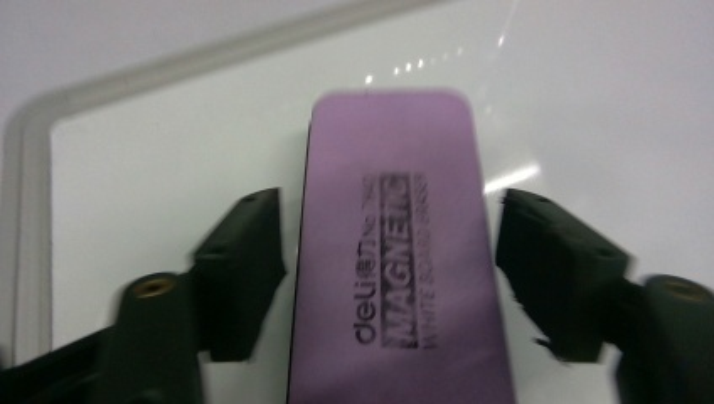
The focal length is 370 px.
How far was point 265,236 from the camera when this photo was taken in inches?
3.22

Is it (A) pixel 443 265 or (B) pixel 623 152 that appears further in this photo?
(B) pixel 623 152

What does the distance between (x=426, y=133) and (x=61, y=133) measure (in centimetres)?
15.4

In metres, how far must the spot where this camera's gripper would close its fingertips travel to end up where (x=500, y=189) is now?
0.05

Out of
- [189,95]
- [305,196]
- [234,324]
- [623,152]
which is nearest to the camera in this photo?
[234,324]

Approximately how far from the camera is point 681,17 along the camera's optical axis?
0.547ft

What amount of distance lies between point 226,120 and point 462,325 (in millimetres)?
123

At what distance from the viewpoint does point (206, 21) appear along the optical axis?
193 mm

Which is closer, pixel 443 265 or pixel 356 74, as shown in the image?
pixel 443 265

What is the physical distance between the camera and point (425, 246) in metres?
0.08

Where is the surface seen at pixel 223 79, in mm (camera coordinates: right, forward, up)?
(-59, 162, 54)

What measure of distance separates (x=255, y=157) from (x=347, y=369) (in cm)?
9.5

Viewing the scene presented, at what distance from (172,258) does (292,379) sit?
75 mm

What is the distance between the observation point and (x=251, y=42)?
0.17 metres

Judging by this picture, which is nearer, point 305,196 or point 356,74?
point 305,196

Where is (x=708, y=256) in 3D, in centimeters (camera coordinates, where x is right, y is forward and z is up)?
(11.5, 11.9, -1.8)

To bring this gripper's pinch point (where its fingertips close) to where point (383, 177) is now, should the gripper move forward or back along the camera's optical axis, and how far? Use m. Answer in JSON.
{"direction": "back", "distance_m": 0.022}

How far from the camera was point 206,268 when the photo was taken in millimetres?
66

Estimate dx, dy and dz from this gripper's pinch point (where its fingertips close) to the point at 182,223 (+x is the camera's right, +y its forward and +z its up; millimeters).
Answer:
(-73, 19, 0)

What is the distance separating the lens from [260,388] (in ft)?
0.35

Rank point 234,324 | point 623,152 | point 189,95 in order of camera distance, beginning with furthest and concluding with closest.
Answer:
point 189,95
point 623,152
point 234,324

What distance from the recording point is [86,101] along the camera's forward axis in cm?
15.9

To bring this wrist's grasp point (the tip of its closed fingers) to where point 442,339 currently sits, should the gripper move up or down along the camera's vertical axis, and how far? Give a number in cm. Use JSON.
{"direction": "down", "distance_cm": 2.1}

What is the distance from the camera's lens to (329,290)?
79 millimetres

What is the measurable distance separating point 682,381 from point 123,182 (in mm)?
165

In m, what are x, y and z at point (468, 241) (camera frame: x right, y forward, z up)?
(0.026, 0.085, -0.009)

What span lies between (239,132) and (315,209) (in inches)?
3.06
